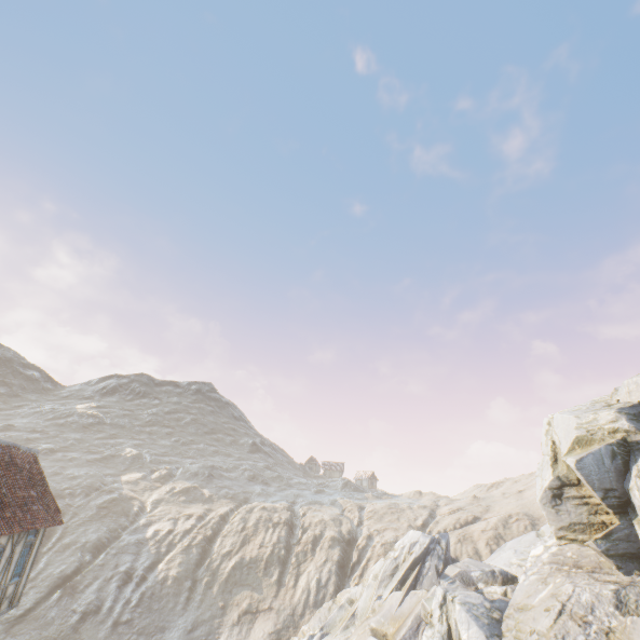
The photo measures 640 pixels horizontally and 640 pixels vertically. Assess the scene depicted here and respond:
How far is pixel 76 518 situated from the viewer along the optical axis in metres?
40.3

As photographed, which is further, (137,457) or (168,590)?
(137,457)

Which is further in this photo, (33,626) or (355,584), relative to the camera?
(355,584)

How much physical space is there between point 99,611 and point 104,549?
30.9 ft

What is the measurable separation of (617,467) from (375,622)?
1938 centimetres

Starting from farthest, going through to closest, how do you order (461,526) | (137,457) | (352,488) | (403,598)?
1. (352,488)
2. (137,457)
3. (461,526)
4. (403,598)

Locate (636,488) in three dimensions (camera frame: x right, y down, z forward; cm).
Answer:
(1619, 873, 1795)

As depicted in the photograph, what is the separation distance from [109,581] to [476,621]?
105 feet

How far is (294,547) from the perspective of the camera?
41.6 metres

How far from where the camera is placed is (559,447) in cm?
2397

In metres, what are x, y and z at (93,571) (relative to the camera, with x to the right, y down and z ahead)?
(-21.82, 24.28, 32.01)

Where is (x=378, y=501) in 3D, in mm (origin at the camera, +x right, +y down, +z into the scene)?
(10550, 33561, 62850)

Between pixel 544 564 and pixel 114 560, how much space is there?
126 feet

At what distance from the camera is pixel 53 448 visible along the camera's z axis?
193 ft

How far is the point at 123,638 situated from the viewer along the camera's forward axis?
2645 centimetres

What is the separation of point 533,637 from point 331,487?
63.7m

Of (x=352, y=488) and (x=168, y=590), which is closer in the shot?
(x=168, y=590)

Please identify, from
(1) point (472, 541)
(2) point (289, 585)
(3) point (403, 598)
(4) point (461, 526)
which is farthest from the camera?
(4) point (461, 526)

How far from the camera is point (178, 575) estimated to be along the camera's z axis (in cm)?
3360

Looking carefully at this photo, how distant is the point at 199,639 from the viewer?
27.6 m

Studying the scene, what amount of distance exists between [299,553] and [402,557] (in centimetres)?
1520

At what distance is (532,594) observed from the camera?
787 inches

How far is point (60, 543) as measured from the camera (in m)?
35.3
